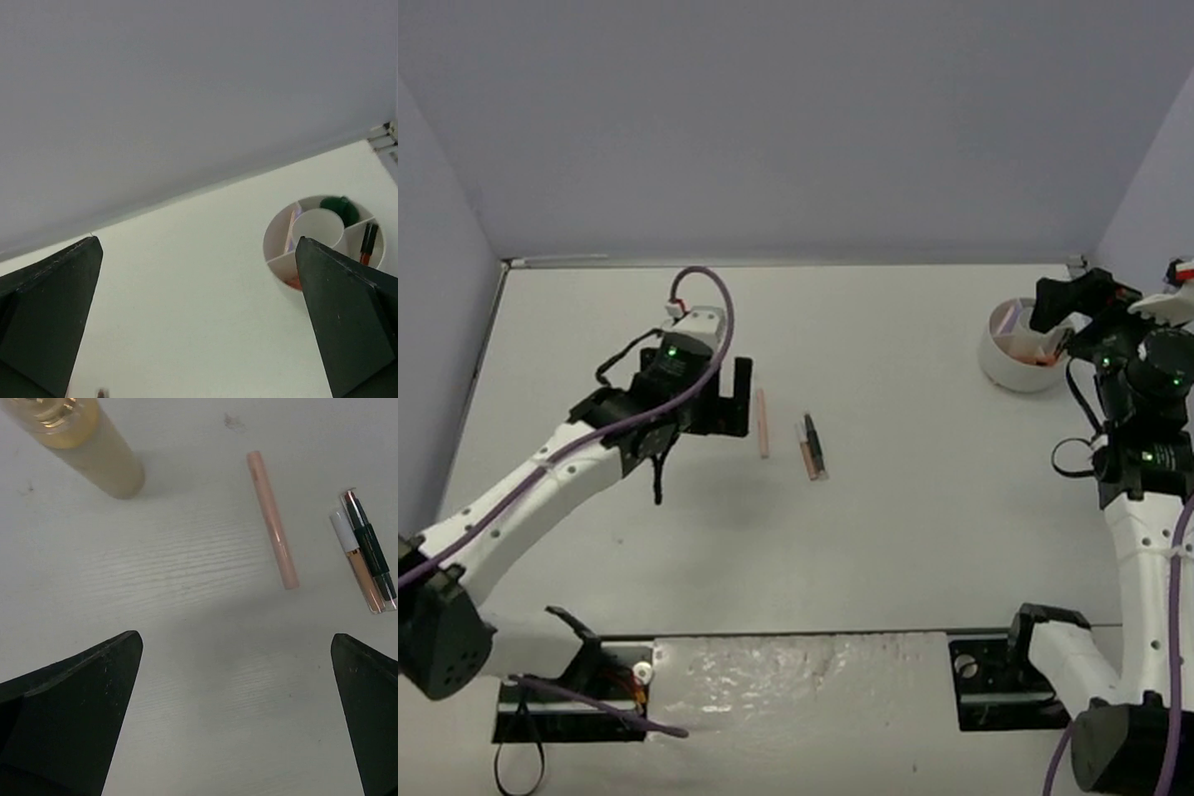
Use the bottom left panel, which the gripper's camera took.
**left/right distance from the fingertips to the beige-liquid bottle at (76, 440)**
Left by 9.1 cm

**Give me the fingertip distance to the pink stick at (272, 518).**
Roughly 17.9 cm

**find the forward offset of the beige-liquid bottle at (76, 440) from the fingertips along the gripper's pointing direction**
Roughly 10.2 cm

